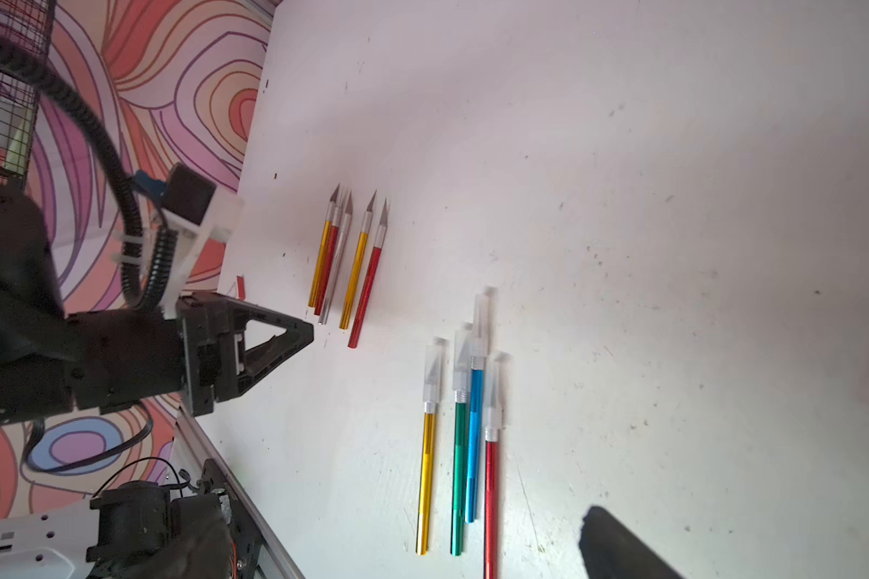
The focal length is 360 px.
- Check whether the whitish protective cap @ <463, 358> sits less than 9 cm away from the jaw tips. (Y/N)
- N.
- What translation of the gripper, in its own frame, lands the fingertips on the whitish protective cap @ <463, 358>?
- Right: 3.9 cm; down: 5.5 cm; forward: 16.6 cm.
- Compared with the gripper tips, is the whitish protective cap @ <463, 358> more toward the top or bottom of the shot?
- Top.
